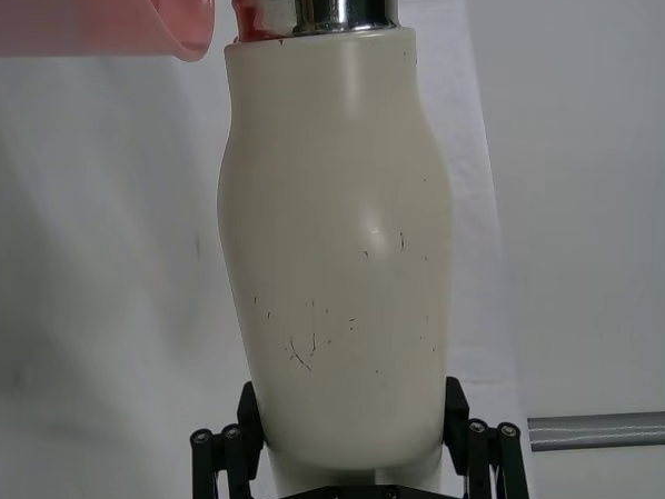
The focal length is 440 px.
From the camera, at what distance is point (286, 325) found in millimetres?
124

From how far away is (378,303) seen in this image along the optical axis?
11.8 centimetres

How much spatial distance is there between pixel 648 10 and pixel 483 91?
263 millimetres

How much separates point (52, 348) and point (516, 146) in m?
0.620

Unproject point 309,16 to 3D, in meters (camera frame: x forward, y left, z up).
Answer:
(0.095, 0.005, 0.051)

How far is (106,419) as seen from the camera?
0.657 ft

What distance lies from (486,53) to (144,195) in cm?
54.7

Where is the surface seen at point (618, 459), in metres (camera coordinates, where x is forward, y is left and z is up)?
(0.673, -0.447, -0.328)

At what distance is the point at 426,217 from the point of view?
0.377 feet

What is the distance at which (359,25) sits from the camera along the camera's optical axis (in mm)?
97

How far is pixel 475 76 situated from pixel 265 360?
0.580 meters

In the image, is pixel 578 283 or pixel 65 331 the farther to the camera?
pixel 578 283

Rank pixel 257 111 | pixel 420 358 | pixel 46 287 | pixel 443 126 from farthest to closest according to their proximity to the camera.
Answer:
pixel 443 126 → pixel 46 287 → pixel 420 358 → pixel 257 111

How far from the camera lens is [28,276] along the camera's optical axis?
6.31 inches

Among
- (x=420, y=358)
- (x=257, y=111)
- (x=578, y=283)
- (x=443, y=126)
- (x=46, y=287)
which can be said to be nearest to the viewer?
(x=257, y=111)

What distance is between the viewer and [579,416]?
0.683 meters

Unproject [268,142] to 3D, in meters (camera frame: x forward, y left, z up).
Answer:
(0.105, 0.015, 0.026)

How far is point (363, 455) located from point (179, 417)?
0.178 metres

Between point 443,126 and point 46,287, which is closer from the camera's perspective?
point 46,287

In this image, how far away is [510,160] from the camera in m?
0.628

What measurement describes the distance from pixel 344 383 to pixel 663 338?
2.427 ft

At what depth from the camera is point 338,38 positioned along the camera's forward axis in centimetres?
9.4
